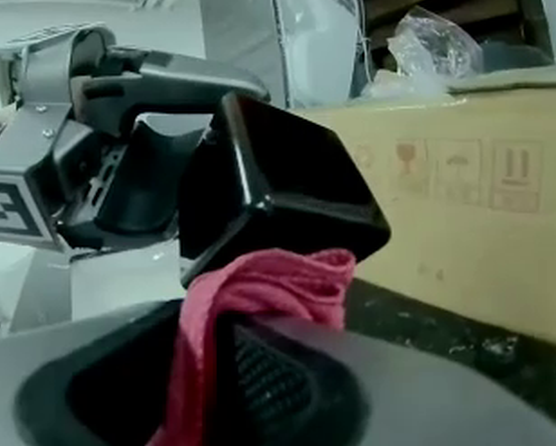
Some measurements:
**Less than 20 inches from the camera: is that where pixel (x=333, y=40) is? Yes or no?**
no

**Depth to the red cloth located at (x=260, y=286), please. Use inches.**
around 4.3 inches

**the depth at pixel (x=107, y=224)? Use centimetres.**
around 12.5 centimetres

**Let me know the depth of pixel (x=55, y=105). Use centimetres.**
around 9.4 centimetres

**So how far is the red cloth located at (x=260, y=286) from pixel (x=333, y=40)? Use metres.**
around 0.976 metres

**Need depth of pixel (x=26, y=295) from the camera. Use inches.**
around 12.8 inches

